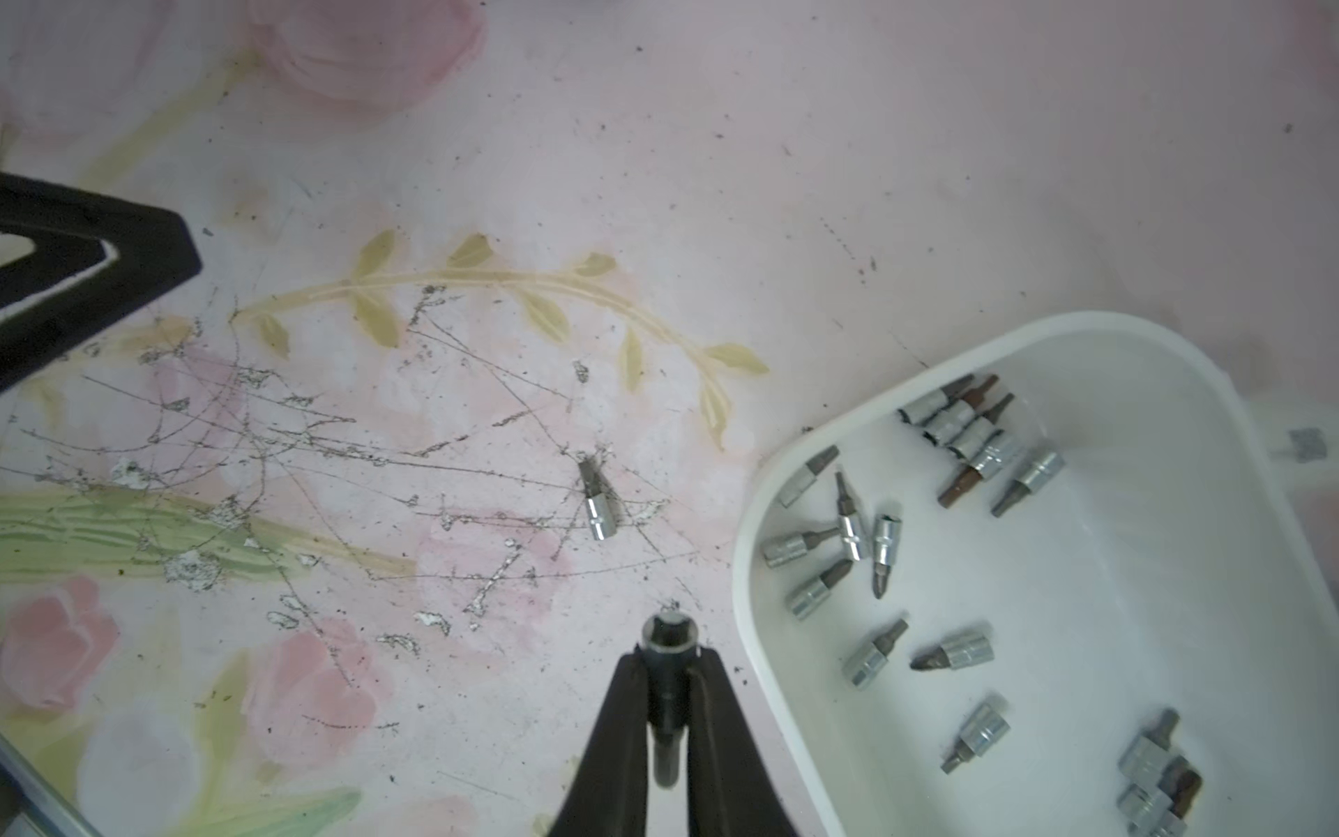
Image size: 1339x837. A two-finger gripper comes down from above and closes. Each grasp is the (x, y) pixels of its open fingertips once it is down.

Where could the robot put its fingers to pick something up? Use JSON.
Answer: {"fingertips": [[559, 520], [636, 485]]}

